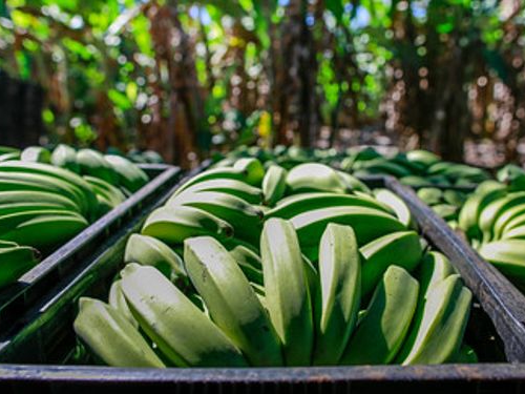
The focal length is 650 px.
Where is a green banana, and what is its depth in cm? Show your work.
Pixel: (287, 290)
Opposite edges: (275, 218), (299, 365)
Span in pixels = sqrt((299 - 275)^2 + (365 - 218)^2) = 149 px
True span: about 9.6 cm
Distance from the camera = focal length * true span / span in pixels = 650 * 9.6 / 149 = 41.9 cm
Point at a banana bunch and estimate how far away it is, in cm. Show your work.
Pixel: (278, 277)
Opposite edges: (80, 303), (458, 277)
Span in pixels = sqrt((458 - 80)^2 + (303 - 277)^2) = 379 px
True span: about 26.0 cm
Distance from the camera = focal length * true span / span in pixels = 650 * 26.0 / 379 = 44.6 cm
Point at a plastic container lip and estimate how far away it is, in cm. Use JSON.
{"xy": [308, 375], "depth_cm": 34.7}
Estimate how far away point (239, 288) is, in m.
0.410
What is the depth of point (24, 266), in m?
0.445
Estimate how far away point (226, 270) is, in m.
0.426
